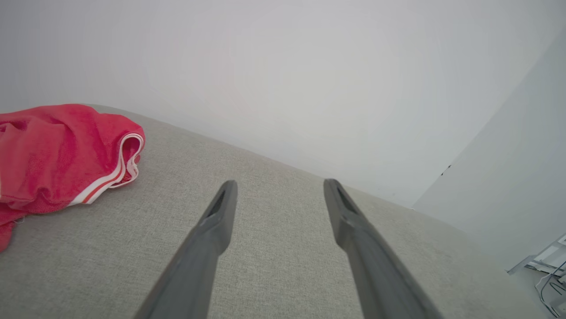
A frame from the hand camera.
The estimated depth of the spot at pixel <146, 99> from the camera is 53.6 centimetres.
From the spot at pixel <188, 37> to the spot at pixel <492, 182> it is 120.0 centimetres.
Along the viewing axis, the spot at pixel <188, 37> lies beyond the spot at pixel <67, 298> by 32.7 centimetres.
